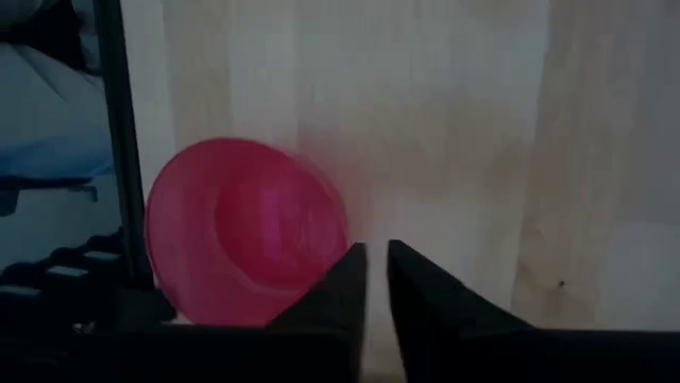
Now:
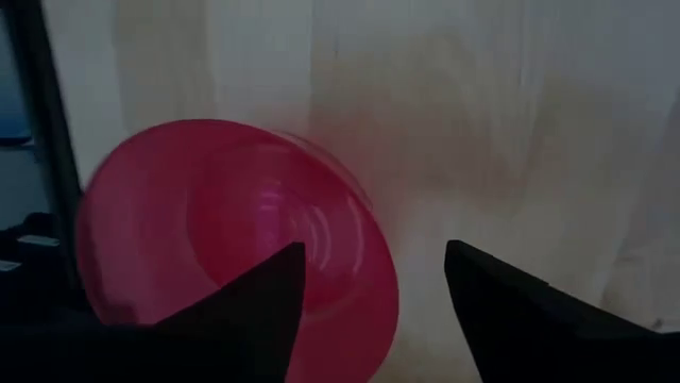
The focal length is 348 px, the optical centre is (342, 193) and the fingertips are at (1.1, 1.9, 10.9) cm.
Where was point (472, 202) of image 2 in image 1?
[412, 194]
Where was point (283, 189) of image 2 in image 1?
[282, 194]
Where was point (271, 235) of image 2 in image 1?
[274, 230]
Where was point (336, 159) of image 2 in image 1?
[317, 166]
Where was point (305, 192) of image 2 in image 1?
[298, 196]
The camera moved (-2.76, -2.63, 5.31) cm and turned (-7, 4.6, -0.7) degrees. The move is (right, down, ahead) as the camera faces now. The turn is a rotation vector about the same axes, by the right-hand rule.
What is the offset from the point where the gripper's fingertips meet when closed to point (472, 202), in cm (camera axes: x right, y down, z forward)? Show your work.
Match in image 1: (412, 194)
Lens distortion: small
Corrected for the turn = (412, 194) rotated by (7, -4.6, 0.7) degrees = (384, 152)
Shift in x = 384 - 472 = -88 px
Pixels from centre = 384 - 342 = 42 px
Depth = (focal length * move right - pixels from centre * move ahead) / shift = (348 * (-2.76) - 42 * 5.31) / (-88) = (-960.48 - 223.02) / (-88) = -1183.5 / (-88) = 13.4 cm
Right of the camera = (x - centre x) * depth / focal length = (472 - 342) * 13.4 / 348 = 5.0 cm
Down from the camera = (y - centre y) * depth / focal length = (202 - 193) * 13.4 / 348 = 0.3 cm
From the fingertips = (right, down, depth) - fingertips = (5.0, 0.3, 13.4) - (1.1, 1.9, 10.9) = (3.9, -1.6, 2.5) cm
Between the fingers? no
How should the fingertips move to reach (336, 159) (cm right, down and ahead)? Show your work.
Match in image 1: (317, 166)
Lens distortion: small
Corrected for the turn = (317, 166) rotated by (7, -4.6, 0.7) degrees = (289, 122)
Shift in x = 289 - 336 = -47 px
Pixels from centre = 289 - 342 = -53 px
Depth = (focal length * move right - pixels from centre * move ahead) / shift = (348 * (-2.76) - (-53) * 5.31) / (-47) = (-960.48 - (-281.43)) / (-47) = -679.05 / (-47) = 14.4 cm
Right of the camera = (x - centre x) * depth / focal length = (336 - 342) * 14.4 / 348 = -0.2 cm
Down from the camera = (y - centre y) * depth / focal length = (159 - 193) * 14.4 / 348 = -1.4 cm
From the fingertips = (right, down, depth) - fingertips = (-0.2, -1.4, 14.4) - (1.1, 1.9, 10.9) = (-1.3, -3.3, 3.5) cm
Between the fingers? no
